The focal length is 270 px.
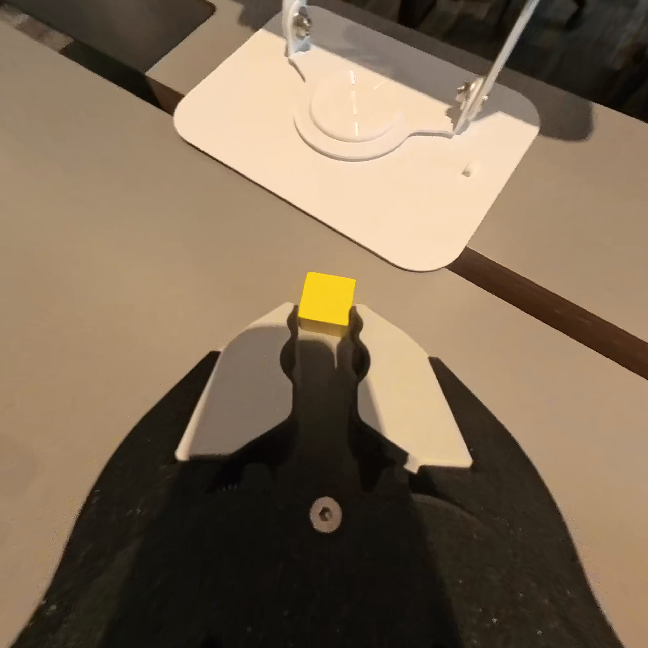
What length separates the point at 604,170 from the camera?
18.2 cm

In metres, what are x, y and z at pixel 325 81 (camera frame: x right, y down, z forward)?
(0.001, -0.172, 0.193)

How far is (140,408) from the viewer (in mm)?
147

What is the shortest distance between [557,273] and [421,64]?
0.18 meters

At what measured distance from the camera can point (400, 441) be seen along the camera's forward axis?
0.07m

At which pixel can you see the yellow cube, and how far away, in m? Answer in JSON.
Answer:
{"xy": [326, 298], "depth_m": 0.134}

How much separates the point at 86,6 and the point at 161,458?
0.40 m

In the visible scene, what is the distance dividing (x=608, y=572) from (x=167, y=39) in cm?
44.5

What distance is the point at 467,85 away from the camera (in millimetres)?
167

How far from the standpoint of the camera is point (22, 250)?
174 millimetres

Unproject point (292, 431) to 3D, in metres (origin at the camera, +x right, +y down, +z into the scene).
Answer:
(-0.009, 0.030, 0.075)

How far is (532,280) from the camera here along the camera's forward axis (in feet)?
0.53

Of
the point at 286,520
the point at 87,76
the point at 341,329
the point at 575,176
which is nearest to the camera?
the point at 286,520

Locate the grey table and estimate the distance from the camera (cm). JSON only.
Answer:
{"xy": [105, 227], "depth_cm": 17.8}

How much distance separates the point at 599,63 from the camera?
1293 millimetres

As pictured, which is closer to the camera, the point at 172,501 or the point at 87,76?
the point at 172,501

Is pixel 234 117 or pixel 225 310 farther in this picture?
pixel 234 117

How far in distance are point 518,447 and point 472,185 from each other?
172 millimetres

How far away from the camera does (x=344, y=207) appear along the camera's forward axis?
17.5 cm
